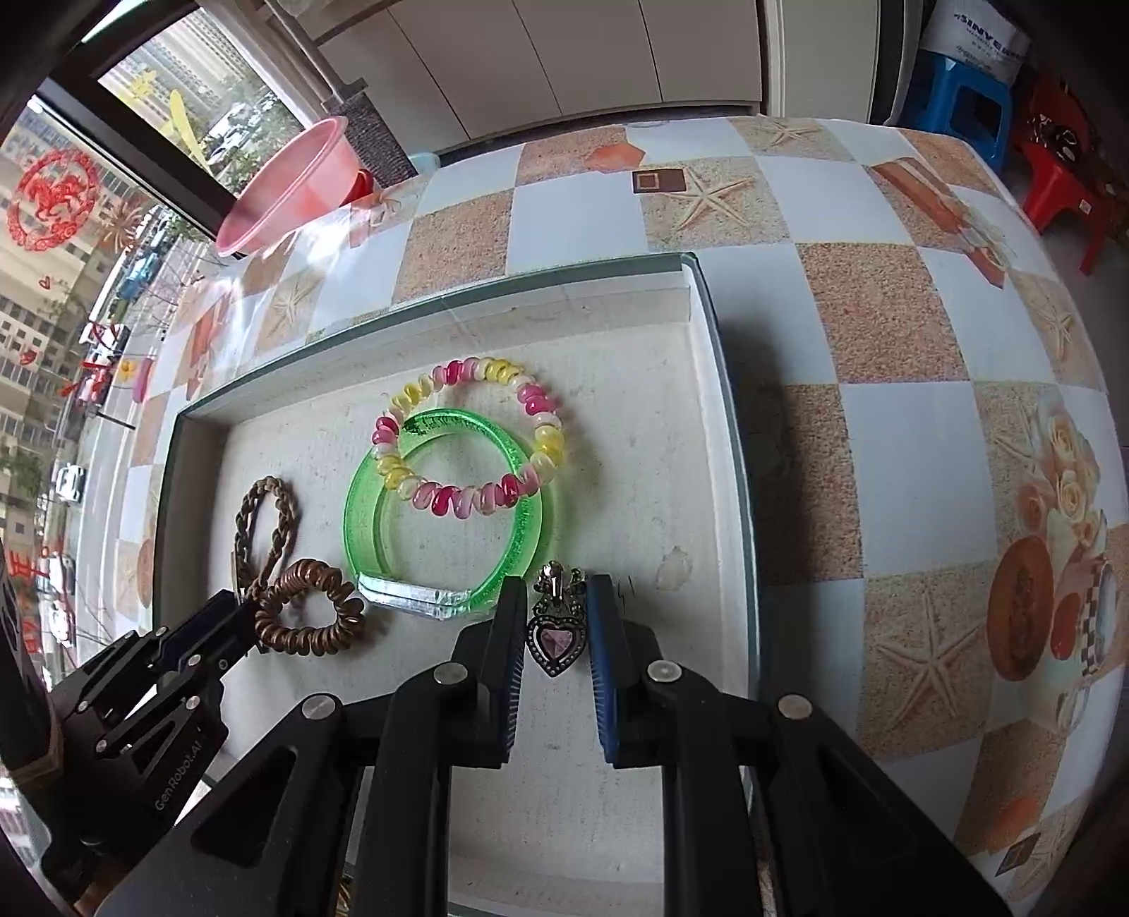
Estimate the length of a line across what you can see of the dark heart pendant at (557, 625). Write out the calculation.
Physical span ~ 3.5 cm
Endpoints: (557, 561), (557, 676)
Span in pixels = 676 - 561 = 115 px
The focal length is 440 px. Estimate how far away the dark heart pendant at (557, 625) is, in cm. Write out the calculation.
Depth = focal length * physical span / span in pixels = 440 * 3.5 / 115 = 13.4 cm
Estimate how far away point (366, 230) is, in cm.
22.6
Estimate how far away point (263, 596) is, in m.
0.16
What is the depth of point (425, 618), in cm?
14.4
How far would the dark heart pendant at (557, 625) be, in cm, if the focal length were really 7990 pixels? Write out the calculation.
Depth = focal length * physical span / span in pixels = 7990 * 3.5 / 115 = 243.2 cm
